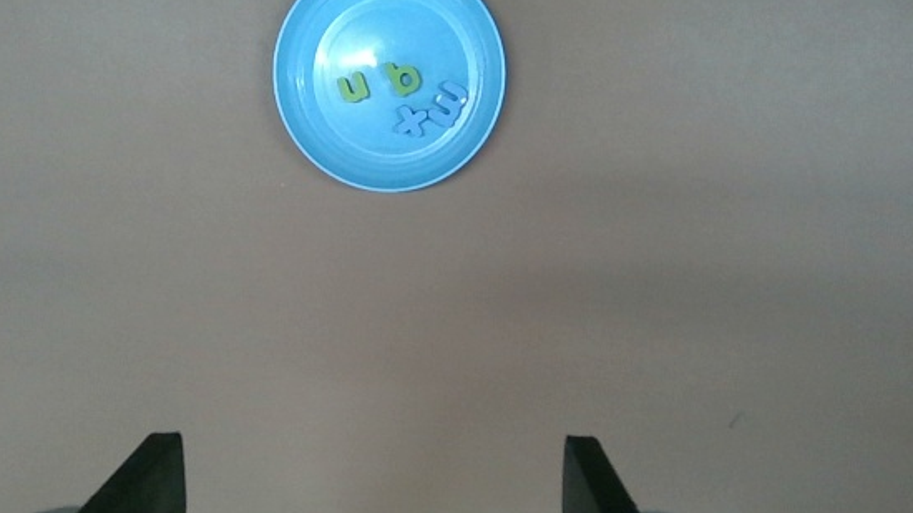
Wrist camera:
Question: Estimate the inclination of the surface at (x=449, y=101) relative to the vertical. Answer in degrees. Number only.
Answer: 84

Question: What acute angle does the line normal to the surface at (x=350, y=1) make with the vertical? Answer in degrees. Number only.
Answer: 16

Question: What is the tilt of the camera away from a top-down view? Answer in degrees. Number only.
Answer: 14

